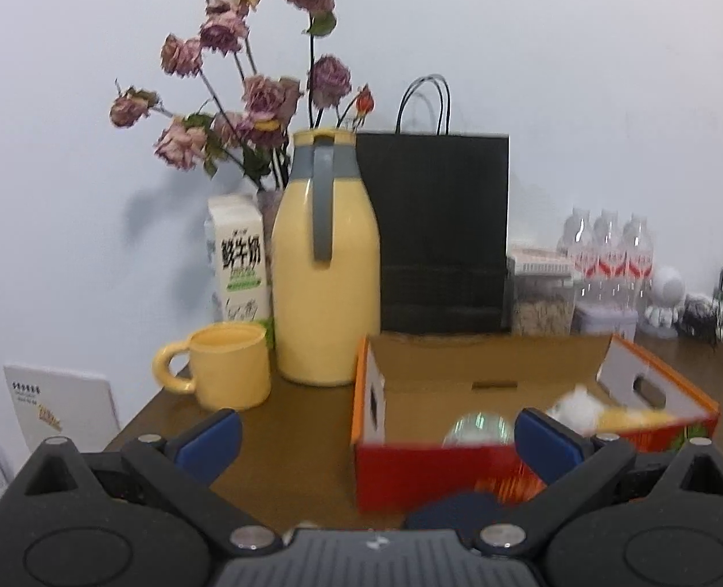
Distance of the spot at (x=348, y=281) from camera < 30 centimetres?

No

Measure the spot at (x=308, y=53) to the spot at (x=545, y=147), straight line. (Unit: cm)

45 centimetres

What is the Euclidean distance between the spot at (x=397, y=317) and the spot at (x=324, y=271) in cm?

20 centimetres

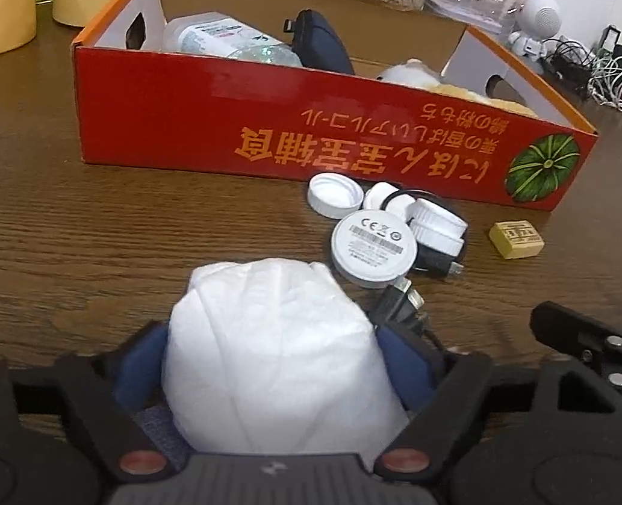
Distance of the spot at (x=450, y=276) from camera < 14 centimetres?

No

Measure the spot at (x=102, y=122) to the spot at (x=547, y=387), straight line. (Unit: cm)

22 centimetres

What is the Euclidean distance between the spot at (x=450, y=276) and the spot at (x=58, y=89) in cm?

29 centimetres

